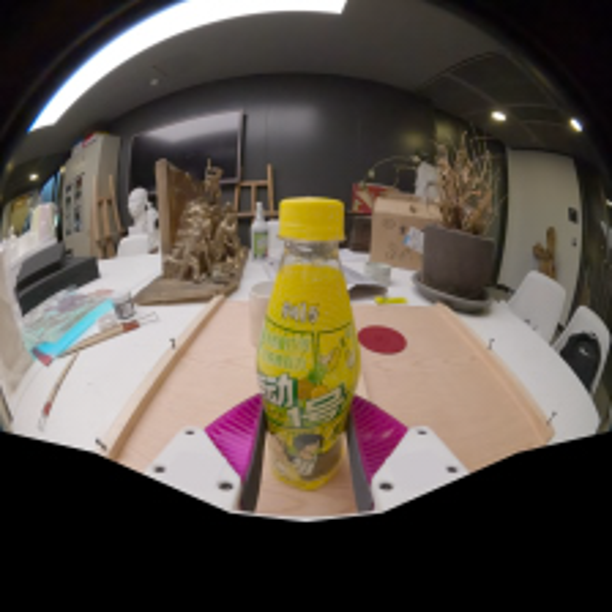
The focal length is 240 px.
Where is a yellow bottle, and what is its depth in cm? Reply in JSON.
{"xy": [310, 348], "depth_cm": 10.7}
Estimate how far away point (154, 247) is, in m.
1.94
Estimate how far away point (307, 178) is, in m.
2.32
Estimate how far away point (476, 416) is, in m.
0.23
